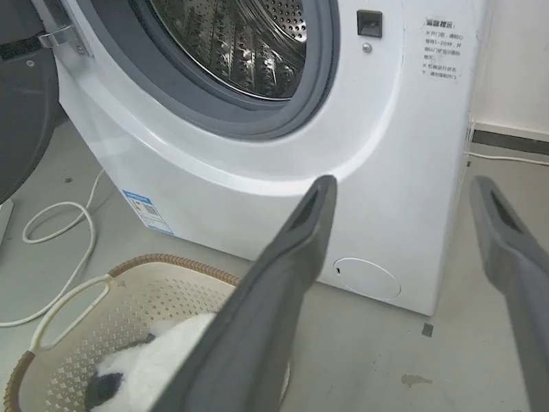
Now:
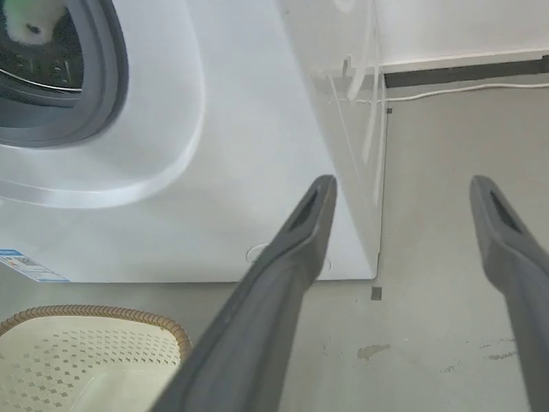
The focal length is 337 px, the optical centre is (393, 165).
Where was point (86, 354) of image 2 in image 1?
[179, 302]
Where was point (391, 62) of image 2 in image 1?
[484, 122]
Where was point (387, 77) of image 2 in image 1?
[476, 133]
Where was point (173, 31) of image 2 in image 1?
[372, 95]
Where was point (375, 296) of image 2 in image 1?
[426, 332]
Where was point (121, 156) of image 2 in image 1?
[279, 160]
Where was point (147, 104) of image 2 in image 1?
[322, 133]
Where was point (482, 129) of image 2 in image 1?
out of view
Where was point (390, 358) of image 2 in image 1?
[428, 391]
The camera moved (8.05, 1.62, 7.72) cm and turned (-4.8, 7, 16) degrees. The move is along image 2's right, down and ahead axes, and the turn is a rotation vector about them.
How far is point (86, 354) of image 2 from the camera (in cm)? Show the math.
Same point in image 1: (179, 302)
Lens distortion: too large to triangulate
Estimated depth: about 44.7 cm
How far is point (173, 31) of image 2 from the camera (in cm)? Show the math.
Same point in image 1: (372, 95)
Lens distortion: small
With the camera's turn undone = (372, 95) rotated by (4.8, -7, -16) degrees = (306, 78)
Shift in x = 306 - 173 = 133 px
Pixels from centre = 306 - 393 = -87 px
Depth = (focal length * move right - pixels from centre * move ahead) / shift = (337 * 8.05 - (-87) * 7.72) / 133 = (2712.85 - (-671.64)) / 133 = 3384.49 / 133 = 25.4 cm
